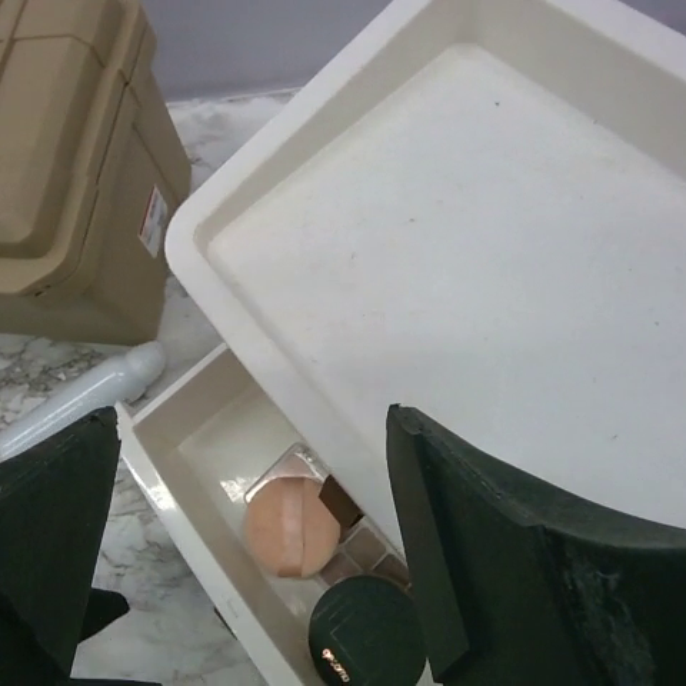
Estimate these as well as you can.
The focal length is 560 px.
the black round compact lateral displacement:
right by 5 cm
